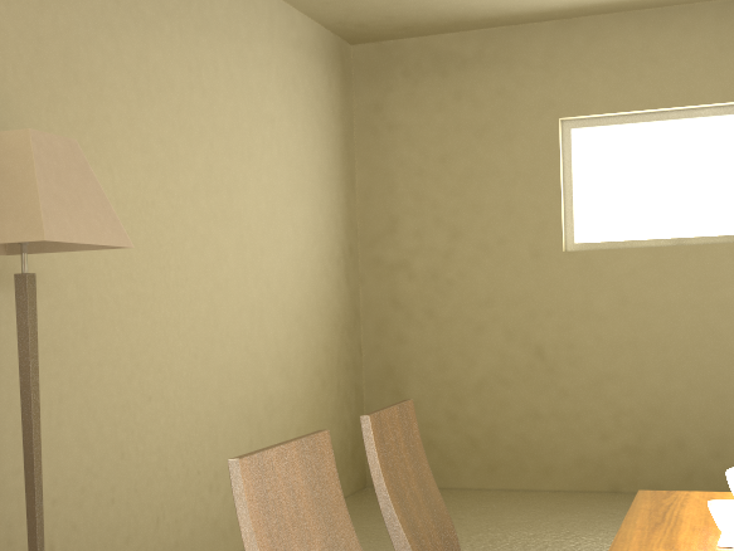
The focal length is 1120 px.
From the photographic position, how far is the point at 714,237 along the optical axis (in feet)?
22.9

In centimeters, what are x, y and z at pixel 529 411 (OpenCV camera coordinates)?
(105, 88, 720)

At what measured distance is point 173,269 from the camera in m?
5.04

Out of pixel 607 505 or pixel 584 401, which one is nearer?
pixel 607 505

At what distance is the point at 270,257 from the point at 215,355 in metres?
0.88

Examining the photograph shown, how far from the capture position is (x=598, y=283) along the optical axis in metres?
7.08

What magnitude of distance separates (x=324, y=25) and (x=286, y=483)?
5.78 meters

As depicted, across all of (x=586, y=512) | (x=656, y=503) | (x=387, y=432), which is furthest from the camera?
(x=586, y=512)

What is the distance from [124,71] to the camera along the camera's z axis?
4.71 m

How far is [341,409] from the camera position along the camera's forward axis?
280 inches

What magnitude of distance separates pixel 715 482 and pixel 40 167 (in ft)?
16.3

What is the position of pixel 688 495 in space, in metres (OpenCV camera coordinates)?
(0.69, 0.47, 2.40)

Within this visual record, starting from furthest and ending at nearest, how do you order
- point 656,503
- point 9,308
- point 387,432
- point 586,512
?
point 586,512 > point 9,308 > point 656,503 > point 387,432

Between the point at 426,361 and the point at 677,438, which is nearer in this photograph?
the point at 677,438

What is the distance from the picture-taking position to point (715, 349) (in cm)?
686

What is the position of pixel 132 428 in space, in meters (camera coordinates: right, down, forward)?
(-0.98, 0.64, 4.62)

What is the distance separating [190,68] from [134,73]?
1.82ft

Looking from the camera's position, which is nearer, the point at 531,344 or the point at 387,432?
the point at 387,432

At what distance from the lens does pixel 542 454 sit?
7.17 meters

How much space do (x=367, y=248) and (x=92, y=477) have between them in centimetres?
356

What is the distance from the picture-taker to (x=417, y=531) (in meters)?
2.09

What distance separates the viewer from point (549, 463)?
23.5 feet

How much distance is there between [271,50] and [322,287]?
1483mm
